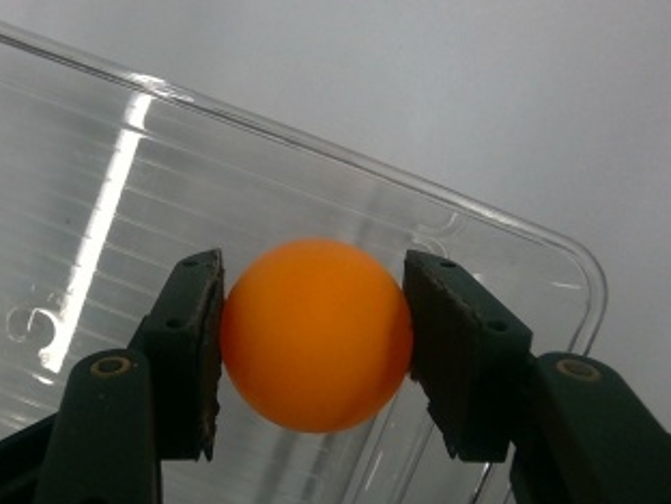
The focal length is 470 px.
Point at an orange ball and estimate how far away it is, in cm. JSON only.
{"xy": [315, 334], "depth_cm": 7.5}
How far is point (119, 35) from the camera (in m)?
0.16
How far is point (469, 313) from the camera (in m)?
0.07
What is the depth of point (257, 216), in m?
0.16
